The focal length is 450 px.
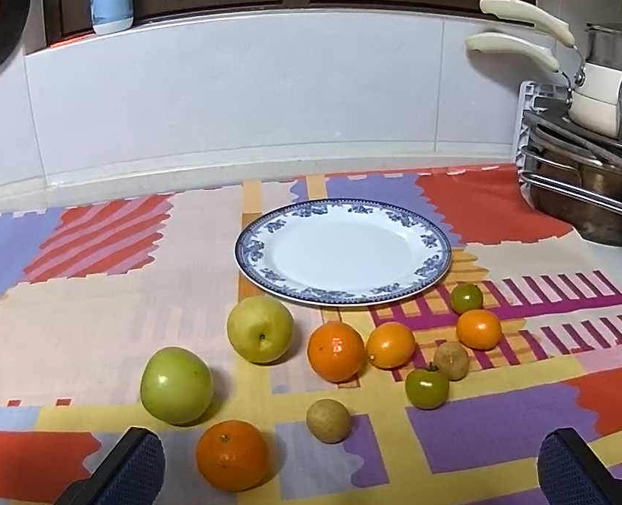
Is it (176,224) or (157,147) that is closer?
(176,224)

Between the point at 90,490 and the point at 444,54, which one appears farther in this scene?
the point at 444,54

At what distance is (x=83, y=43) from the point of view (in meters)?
0.520

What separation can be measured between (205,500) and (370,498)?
95 mm

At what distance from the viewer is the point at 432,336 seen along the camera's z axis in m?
0.352

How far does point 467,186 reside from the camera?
620mm

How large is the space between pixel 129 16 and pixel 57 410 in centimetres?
51.0

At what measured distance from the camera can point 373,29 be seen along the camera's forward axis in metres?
0.554

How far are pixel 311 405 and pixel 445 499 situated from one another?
0.100 meters

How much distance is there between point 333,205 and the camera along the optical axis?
55.8 cm

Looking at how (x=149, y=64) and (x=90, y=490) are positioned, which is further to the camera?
(x=149, y=64)

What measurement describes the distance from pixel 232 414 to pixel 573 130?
0.492 meters

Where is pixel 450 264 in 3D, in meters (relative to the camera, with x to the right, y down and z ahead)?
(0.135, 0.011, 0.427)

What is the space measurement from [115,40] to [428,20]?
1.383ft

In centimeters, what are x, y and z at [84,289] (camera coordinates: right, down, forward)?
(-23.8, 3.4, 43.2)

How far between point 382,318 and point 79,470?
26.5 centimetres

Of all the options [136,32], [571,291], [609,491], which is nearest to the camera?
[609,491]

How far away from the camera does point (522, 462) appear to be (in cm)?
23.4

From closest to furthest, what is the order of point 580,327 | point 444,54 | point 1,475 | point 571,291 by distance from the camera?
point 1,475
point 580,327
point 571,291
point 444,54

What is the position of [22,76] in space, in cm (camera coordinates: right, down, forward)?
(-42.0, -26.2, 52.5)

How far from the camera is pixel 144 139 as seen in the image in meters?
0.601

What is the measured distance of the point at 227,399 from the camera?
0.300 meters

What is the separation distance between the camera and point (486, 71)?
58.9 cm
